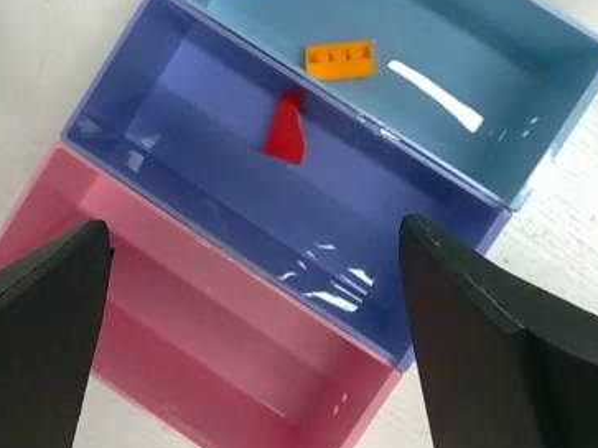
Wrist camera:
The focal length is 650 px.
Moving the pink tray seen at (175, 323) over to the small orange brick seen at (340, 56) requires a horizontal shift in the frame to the right.
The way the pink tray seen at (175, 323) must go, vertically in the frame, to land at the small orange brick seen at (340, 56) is up.
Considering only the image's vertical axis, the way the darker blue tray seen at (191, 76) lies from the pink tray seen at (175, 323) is up.
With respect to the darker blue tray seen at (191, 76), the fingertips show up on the right side of the frame.
